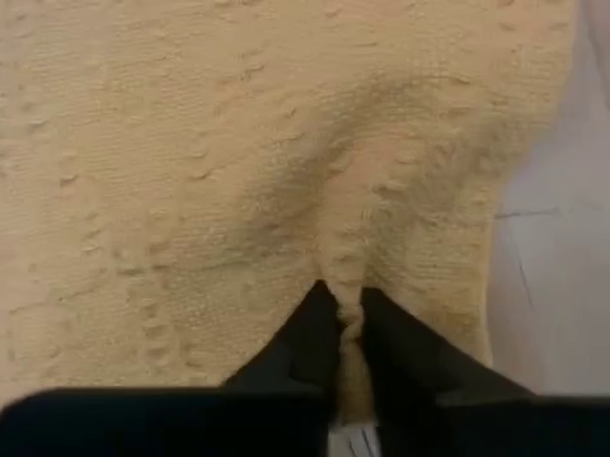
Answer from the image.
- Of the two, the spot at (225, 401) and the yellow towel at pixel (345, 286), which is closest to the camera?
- The spot at (225, 401) is in front.
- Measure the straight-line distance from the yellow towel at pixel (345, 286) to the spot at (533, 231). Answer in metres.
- The distance is about 0.046 m.
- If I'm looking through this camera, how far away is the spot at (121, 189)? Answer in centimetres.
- I'd estimate 10.7 cm.
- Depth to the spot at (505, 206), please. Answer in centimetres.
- It's about 9.9 cm away.
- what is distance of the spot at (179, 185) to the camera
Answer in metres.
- Estimated at 0.105 m.
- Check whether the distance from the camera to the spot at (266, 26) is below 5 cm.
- nope
